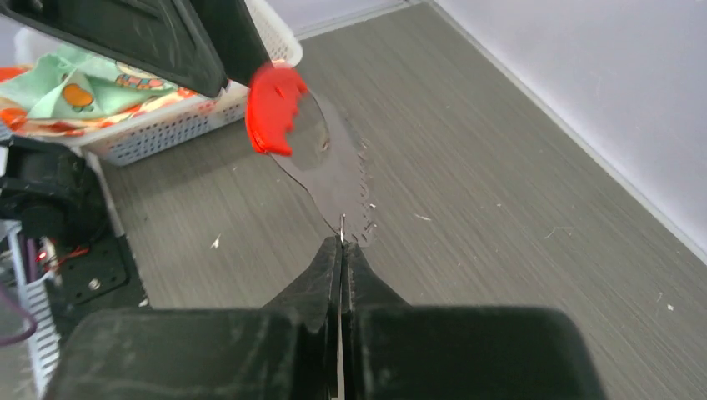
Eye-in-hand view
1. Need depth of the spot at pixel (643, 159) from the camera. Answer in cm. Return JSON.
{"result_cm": 57.7}
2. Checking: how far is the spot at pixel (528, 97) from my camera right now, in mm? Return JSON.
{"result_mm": 674}
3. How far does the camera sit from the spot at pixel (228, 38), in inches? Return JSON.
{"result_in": 8.4}
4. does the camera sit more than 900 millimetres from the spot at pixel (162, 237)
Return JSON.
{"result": false}
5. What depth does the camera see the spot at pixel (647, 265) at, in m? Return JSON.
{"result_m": 0.524}
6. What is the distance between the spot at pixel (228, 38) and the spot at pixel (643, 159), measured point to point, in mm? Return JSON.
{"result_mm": 658}
